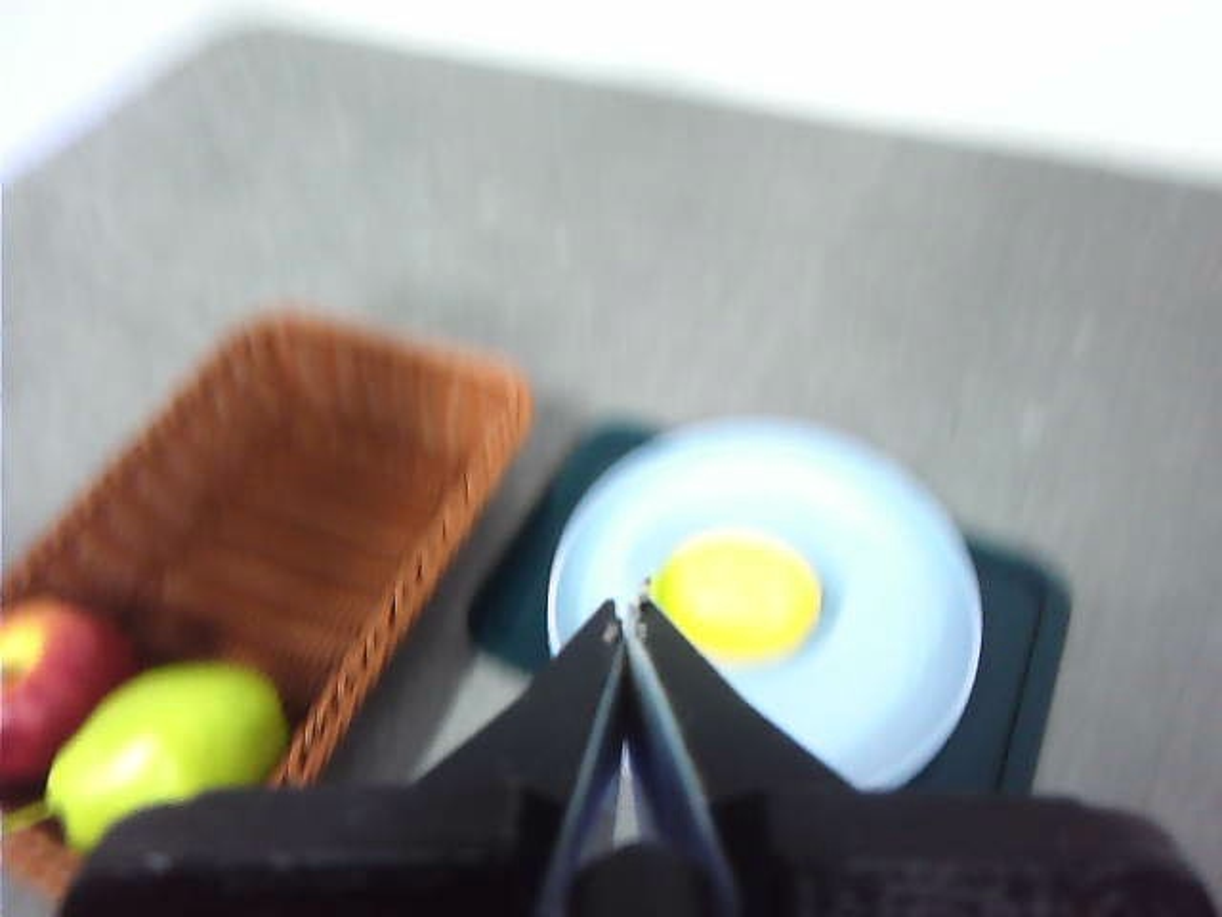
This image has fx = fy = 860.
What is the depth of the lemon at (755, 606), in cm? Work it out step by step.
True span ≈ 6.8 cm
Endpoints: (684, 542), (800, 647)
Span in the image = √((800 − 684)² + (647 − 542)²) = 156 px
Depth = focal length × true span ÷ span in the image = 860 × 6.8 ÷ 156 = 37.5 cm
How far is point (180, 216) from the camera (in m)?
0.680
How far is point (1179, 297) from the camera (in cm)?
54.0
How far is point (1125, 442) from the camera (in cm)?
47.6
